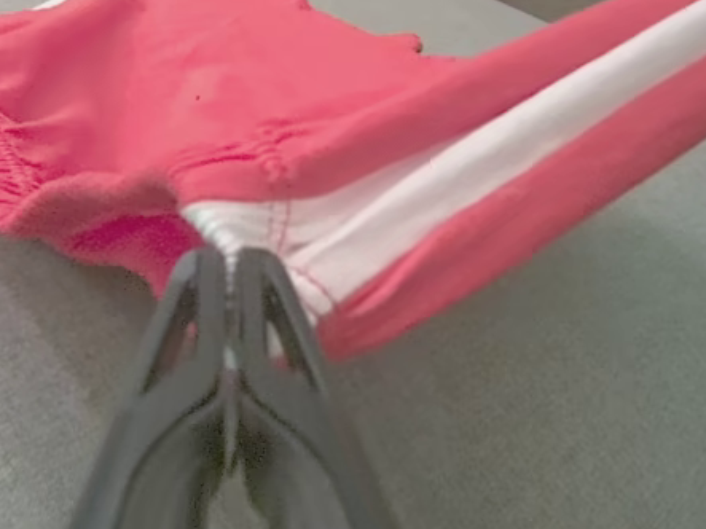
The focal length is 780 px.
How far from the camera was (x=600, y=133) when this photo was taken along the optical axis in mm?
147

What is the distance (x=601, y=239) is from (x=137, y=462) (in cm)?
31.8

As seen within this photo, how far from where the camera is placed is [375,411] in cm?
23.3

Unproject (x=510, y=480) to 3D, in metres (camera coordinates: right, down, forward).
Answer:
(0.045, 0.063, 0.242)

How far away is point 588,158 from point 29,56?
0.159 meters

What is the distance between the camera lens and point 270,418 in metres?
0.079

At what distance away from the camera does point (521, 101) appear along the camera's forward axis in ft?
0.500

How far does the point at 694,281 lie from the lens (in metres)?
0.369

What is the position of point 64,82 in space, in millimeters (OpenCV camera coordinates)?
(-85, -54, 219)

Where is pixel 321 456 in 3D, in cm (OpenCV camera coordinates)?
(-0.3, 1.8, 7.4)

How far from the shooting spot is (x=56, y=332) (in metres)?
0.207

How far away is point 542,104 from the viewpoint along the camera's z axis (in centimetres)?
14.1

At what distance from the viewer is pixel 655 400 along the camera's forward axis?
0.303 metres

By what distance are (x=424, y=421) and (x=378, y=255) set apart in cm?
13.0

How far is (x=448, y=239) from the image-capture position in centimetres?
12.5

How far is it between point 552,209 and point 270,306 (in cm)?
6.5

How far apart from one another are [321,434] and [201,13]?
8.18 inches
